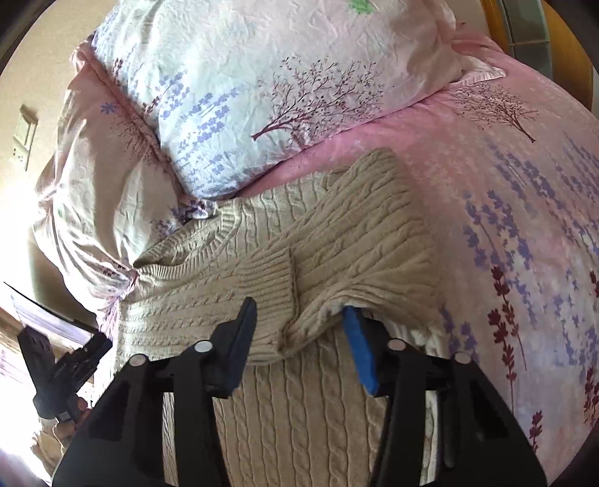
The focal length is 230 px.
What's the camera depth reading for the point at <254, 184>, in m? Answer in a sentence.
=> From the lens, the point at <254, 184> is about 0.271 m away.
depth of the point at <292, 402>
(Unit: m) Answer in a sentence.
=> The point at <292, 402> has a depth from the camera of 0.128 m.
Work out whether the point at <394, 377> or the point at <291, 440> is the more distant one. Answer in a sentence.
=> Between the point at <394, 377> and the point at <291, 440>, the more distant from the lens is the point at <291, 440>.
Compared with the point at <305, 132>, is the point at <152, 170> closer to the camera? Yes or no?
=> No.
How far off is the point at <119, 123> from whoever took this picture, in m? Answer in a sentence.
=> The estimated depth of the point at <119, 123> from the camera is 0.207 m.
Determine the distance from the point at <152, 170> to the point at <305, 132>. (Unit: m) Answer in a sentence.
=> The distance of the point at <152, 170> from the point at <305, 132> is about 0.203 m.
